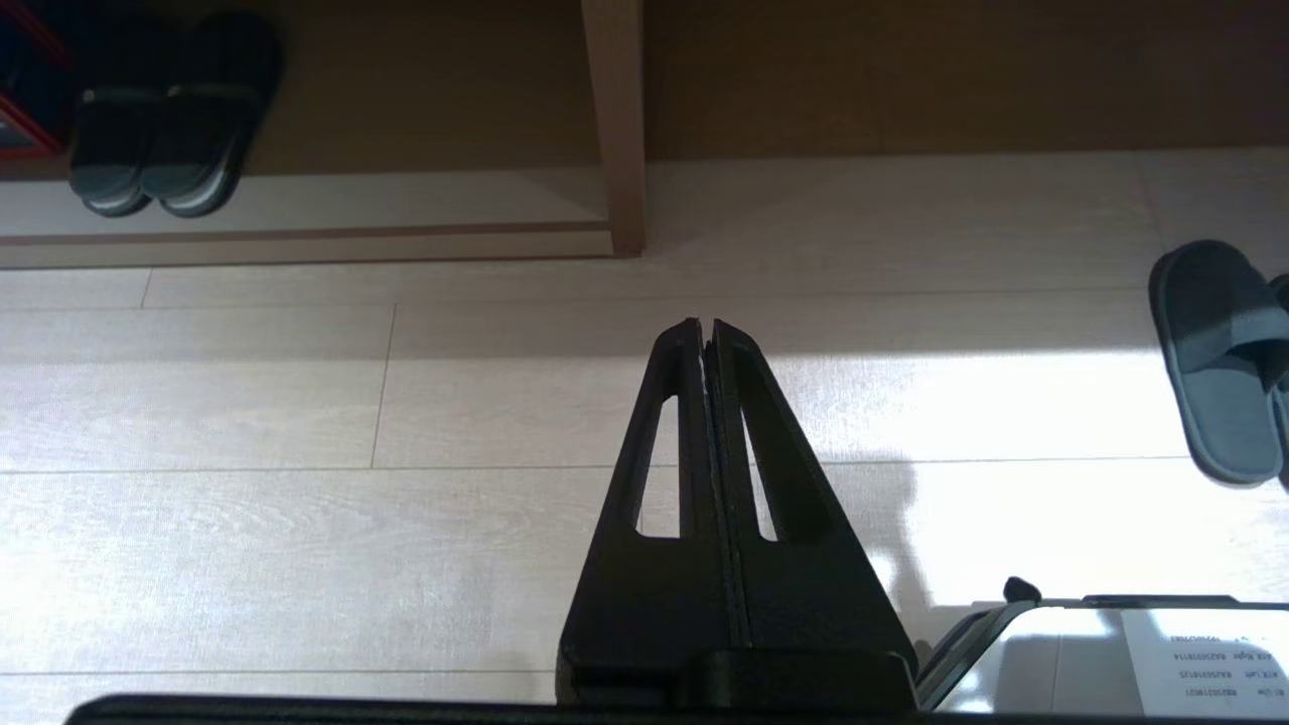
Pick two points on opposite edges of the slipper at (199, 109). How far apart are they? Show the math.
Physical size ≈ 10.1 cm
Opposite edges: (166, 98), (255, 129)
Size in pixels = √((255 - 166)² + (129 - 98)²) = 94 px
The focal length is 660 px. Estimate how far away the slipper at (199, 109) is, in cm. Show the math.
Distance = focal length · physical size / size in pixels = 660 · 10.1 / 94 = 70.9 cm
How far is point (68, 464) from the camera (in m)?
0.71
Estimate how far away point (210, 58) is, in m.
0.77
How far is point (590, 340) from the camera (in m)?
0.74
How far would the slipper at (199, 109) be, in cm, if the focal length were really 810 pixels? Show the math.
Distance = focal length · physical size / size in pixels = 810 · 10.1 / 94 = 87.0 cm
